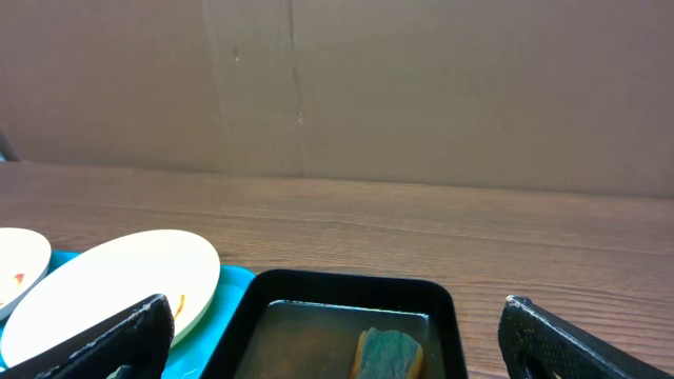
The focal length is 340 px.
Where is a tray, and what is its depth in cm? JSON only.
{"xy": [305, 312], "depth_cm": 33.6}
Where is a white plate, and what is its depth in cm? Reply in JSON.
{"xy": [158, 261], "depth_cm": 38.8}
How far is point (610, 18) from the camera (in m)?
0.459
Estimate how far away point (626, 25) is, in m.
0.460
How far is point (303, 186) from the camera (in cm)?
62.7
